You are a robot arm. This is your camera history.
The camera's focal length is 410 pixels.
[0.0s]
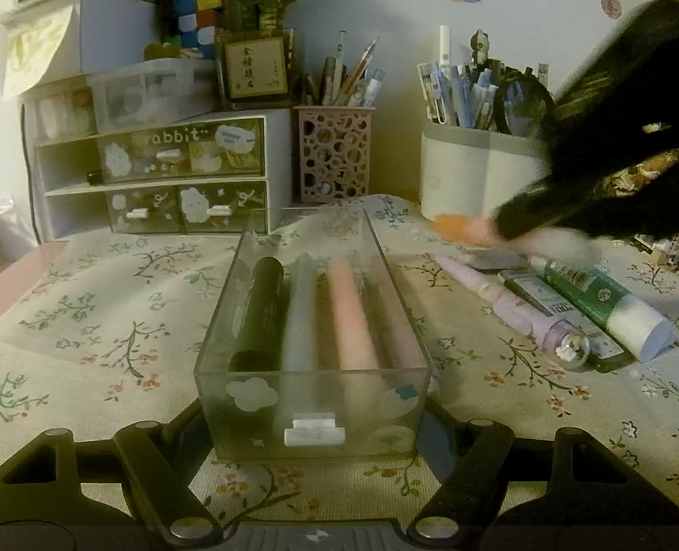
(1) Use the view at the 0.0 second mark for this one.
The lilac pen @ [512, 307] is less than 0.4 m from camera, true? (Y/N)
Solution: Y
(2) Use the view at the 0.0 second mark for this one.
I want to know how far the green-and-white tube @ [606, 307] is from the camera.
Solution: 0.205 m
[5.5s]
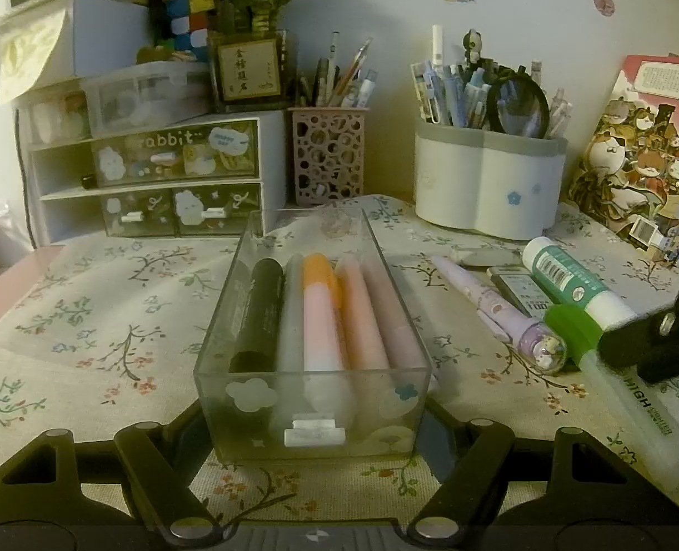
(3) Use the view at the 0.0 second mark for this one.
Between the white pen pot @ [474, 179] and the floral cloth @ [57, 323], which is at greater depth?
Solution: the white pen pot
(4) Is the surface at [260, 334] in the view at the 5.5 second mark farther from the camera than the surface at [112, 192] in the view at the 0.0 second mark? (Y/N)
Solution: N
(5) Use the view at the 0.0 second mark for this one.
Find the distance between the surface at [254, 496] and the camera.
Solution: 0.121 m
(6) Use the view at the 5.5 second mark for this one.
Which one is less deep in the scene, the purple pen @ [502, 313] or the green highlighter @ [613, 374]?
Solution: the green highlighter
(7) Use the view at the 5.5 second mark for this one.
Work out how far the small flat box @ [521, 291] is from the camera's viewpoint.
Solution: 0.246 m
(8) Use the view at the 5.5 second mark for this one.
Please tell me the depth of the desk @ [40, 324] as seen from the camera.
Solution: 0.206 m
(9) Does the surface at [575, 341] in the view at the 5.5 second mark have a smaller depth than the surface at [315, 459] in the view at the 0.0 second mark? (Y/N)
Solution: N
